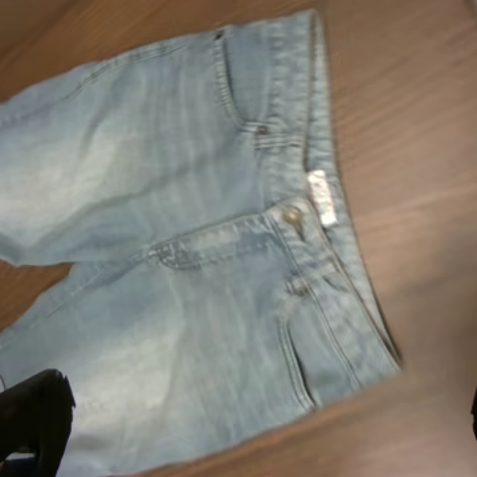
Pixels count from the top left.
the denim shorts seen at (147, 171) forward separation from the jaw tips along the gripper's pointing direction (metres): 0.400
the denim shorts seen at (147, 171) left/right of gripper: left
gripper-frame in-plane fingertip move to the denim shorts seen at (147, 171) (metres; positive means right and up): (-0.143, -0.064)
